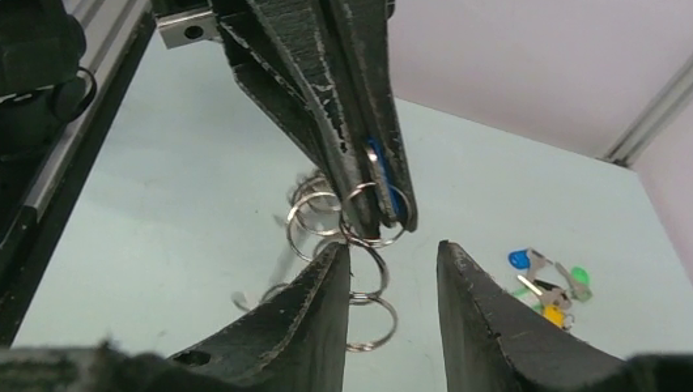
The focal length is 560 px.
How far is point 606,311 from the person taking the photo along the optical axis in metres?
0.596

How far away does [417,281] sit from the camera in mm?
539

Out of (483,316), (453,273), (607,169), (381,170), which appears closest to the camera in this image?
(483,316)

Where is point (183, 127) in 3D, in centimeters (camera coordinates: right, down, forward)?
(-15.9, -6.8, 57.0)

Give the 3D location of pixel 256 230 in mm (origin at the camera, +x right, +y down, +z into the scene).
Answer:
(-79, 31, 516)

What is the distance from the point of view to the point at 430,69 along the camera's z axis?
30.82 inches

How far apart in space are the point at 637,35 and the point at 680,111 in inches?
5.46

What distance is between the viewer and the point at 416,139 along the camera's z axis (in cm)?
68.7

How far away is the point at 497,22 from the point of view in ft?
2.388

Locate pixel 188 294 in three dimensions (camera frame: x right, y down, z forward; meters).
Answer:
(-0.122, 0.077, 0.453)

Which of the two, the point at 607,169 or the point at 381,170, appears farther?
the point at 607,169

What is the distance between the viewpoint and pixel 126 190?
0.500m

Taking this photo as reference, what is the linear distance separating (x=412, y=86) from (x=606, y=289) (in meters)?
0.380

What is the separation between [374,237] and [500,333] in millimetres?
70

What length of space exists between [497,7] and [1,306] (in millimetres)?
619

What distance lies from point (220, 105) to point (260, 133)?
5.4 centimetres

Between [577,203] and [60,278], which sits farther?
[577,203]

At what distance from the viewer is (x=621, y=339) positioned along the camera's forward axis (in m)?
0.578

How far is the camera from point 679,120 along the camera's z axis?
0.776 metres

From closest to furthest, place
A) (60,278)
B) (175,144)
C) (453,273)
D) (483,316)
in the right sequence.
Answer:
(483,316) → (453,273) → (60,278) → (175,144)

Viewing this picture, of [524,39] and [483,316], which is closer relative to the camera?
[483,316]

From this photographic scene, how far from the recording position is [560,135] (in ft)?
2.824

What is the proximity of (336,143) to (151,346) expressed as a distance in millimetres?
330
